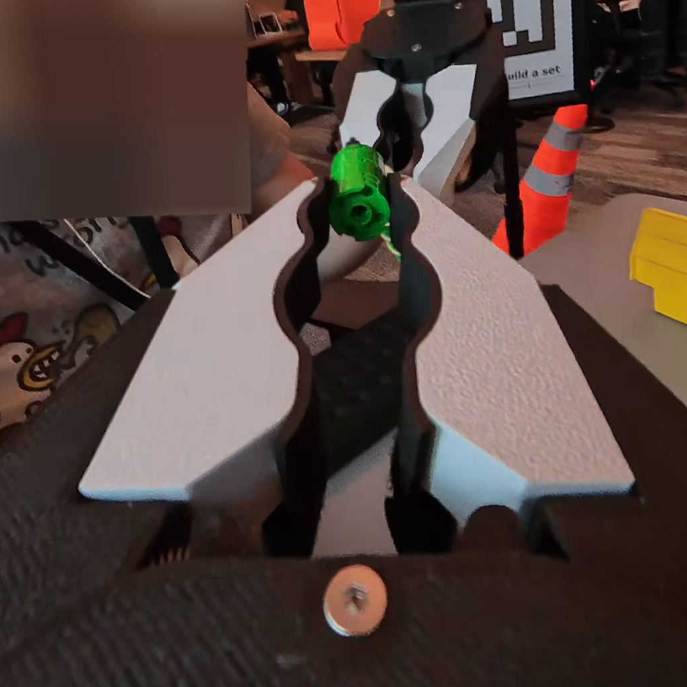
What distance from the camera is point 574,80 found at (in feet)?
2.442

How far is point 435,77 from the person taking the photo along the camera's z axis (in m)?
0.254

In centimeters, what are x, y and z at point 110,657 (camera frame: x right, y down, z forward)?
(-2.0, 2.6, 5.5)

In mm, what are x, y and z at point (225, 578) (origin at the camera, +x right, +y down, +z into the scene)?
(-11, 21, 59)

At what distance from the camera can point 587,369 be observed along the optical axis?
0.262ft

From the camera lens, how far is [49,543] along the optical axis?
66 millimetres

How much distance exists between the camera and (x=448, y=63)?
263 millimetres

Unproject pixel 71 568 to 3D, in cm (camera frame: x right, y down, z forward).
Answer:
(-2.8, 2.2, 6.4)

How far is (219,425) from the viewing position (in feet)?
0.248

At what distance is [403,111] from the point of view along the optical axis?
26.9 centimetres

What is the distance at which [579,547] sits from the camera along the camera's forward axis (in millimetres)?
63

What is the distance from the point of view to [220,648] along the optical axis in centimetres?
5.5
